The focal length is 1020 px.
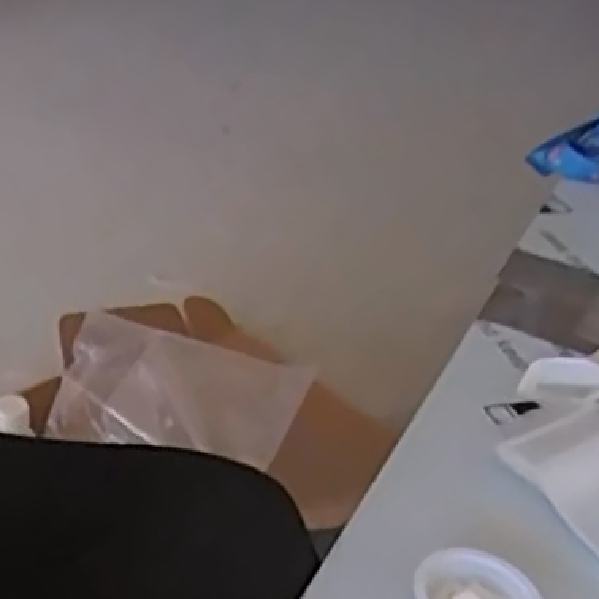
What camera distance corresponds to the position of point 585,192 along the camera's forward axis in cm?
89.3

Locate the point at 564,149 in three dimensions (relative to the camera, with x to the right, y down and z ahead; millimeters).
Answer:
(228, -129, 917)

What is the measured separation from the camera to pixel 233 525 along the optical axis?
483 millimetres

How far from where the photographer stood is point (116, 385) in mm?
1109

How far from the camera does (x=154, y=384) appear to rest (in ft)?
3.62

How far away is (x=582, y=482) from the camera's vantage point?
0.53m

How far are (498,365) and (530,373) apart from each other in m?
0.04

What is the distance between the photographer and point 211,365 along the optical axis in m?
1.13

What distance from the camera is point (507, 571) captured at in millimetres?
450

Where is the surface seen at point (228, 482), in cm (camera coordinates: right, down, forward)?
(-3.4, 8.8, 48.3)

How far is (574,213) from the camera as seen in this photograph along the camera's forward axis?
0.88 m

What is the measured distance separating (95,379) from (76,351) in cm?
4.2

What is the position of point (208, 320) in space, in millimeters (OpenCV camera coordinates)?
(-123, 29, 1355)

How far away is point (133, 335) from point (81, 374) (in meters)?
0.07

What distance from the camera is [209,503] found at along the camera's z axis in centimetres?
48.4
